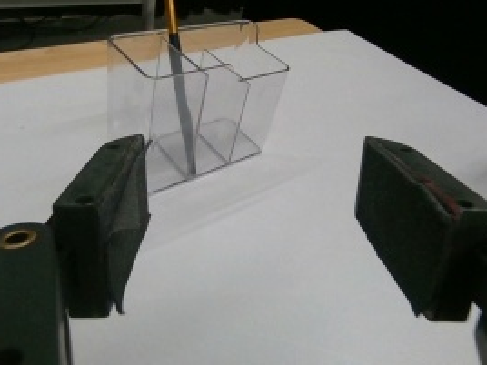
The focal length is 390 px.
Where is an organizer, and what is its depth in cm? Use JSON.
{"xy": [193, 97], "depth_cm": 25.6}
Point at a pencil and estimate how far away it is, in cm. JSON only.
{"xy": [186, 122], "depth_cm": 26.7}
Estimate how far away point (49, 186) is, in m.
0.282
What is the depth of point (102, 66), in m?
0.469
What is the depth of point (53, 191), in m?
0.278
